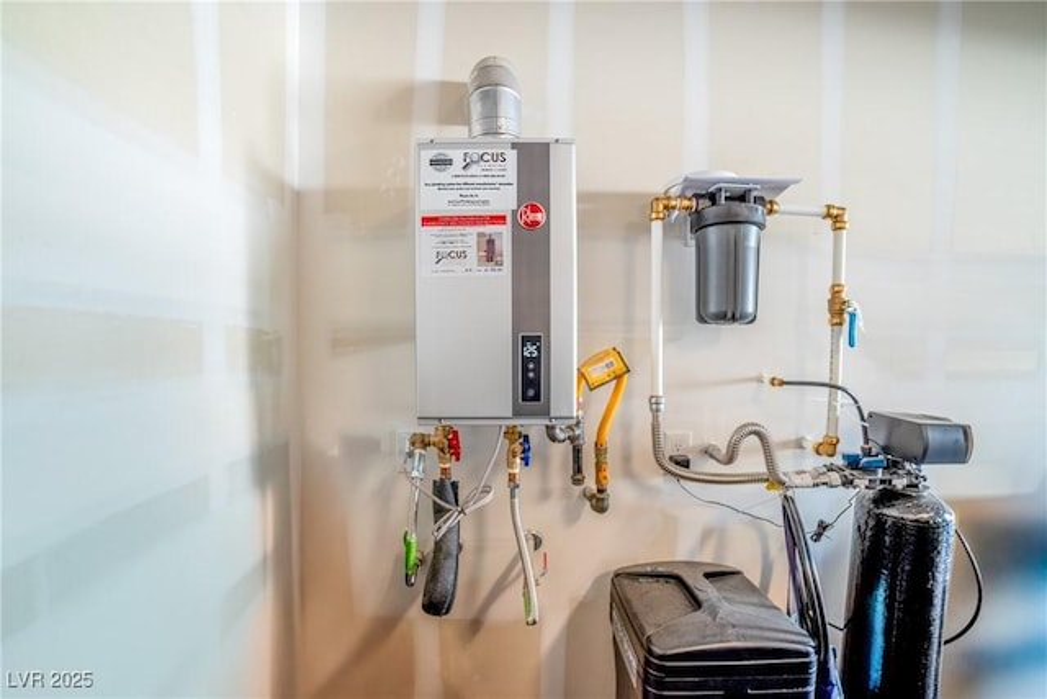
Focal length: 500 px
Taking the plastic tubing near 524,559 and the exhaust vent pipe near 494,99 at their real sizes, the bigger is the plastic tubing.
To grasp the exhaust vent pipe near 494,99, the gripper must open about 10.2 centimeters.
The white pvc pipe near 833,329 measures 2.7 centimeters across.
Measured along its longest side, the hose connection fitting near 601,483 is about 16.0 centimeters.
The length of the white pvc pipe near 833,329 is about 53.3 centimeters.
